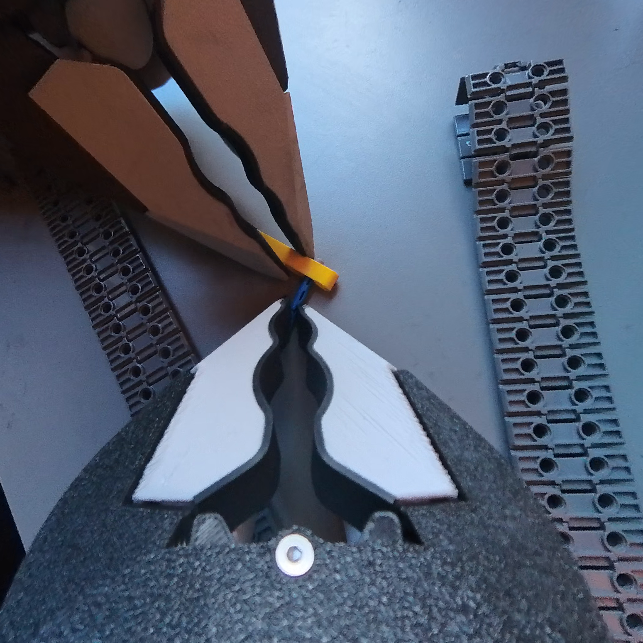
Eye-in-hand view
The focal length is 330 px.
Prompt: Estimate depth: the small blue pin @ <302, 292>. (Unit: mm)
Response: Maybe 153 millimeters.

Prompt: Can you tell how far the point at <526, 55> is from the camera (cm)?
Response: The depth is 18.0 centimeters.

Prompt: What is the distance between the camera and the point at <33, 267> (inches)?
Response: It's about 6.8 inches away.

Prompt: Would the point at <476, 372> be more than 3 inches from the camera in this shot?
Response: yep

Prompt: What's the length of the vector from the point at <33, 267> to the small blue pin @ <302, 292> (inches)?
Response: It comes to 5.9 inches.

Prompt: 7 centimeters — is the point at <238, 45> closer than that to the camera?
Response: nope

